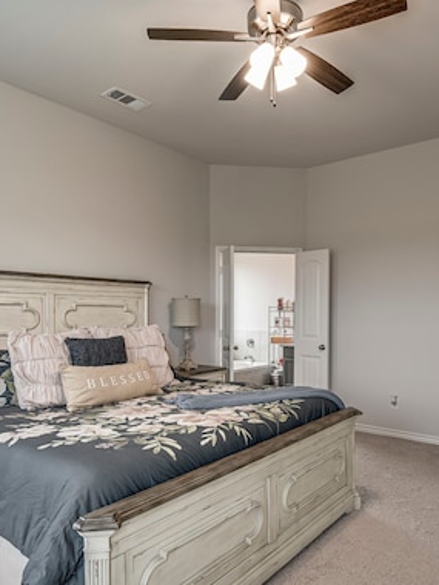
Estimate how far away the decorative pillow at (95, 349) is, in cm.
291.6
